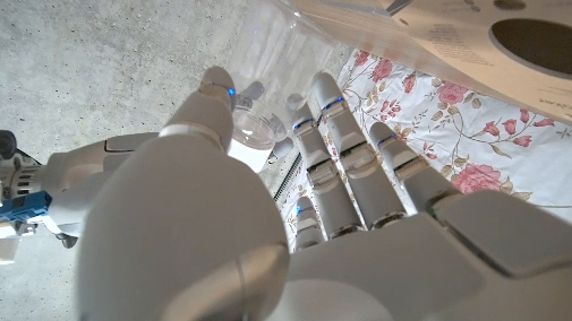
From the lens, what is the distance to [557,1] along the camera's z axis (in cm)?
9.0

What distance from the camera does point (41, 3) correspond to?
0.54 meters

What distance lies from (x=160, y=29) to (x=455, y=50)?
669 millimetres

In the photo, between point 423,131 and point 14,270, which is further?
point 14,270

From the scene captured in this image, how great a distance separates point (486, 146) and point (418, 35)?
0.40 metres

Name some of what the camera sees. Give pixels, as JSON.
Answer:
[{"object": "bottle", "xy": [252, 133]}]

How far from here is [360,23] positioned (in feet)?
1.69

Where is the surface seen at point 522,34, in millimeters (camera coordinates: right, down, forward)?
(119, -58, 126)

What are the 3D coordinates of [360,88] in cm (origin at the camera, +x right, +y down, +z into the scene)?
(22.1, -19.3, 74.7)

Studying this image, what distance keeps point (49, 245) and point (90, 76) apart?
51.3 centimetres

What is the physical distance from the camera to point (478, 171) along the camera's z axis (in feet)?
1.54

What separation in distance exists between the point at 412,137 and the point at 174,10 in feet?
2.10

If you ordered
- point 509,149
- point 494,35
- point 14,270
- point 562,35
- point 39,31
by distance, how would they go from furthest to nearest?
point 14,270 → point 39,31 → point 509,149 → point 494,35 → point 562,35

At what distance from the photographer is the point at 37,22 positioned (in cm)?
54.9

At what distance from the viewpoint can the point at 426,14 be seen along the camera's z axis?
156 mm

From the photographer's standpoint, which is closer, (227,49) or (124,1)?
(124,1)

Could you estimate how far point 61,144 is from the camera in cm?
66.6

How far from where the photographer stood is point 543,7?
3.80 inches
